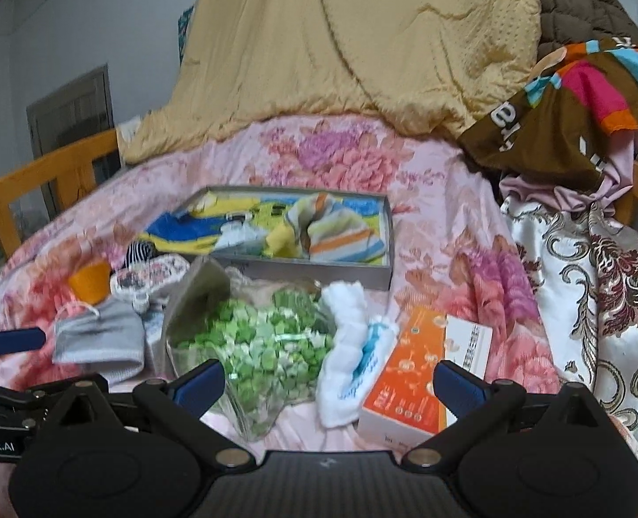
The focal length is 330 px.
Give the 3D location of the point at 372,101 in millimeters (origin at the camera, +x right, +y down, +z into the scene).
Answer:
(124, -375, 704)

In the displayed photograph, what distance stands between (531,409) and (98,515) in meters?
0.104

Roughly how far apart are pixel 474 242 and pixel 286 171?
16.18 inches

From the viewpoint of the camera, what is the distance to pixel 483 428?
6.0 cm

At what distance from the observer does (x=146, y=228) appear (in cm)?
47.0

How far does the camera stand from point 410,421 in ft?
0.603

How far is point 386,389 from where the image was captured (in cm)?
20.6

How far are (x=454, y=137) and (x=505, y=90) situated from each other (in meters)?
0.170

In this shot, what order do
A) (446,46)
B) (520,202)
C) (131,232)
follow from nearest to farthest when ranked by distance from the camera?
(131,232) → (520,202) → (446,46)

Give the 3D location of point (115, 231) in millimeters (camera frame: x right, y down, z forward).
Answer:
(-297, -45, 409)

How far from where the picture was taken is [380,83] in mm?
706

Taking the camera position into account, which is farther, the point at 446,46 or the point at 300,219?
the point at 446,46

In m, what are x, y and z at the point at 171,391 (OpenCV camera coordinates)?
(-0.046, 0.040, 0.088)

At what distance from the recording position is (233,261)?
38.1cm

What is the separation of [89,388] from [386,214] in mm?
506

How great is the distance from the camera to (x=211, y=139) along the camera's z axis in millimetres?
769

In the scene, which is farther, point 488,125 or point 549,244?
point 488,125

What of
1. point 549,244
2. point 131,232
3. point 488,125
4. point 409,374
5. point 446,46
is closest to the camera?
point 409,374

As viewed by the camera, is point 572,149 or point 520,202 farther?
point 520,202

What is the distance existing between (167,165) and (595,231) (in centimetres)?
71.8

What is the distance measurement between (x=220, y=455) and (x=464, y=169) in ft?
2.113

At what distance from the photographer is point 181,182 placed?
583mm

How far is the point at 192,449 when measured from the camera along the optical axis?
5.5cm
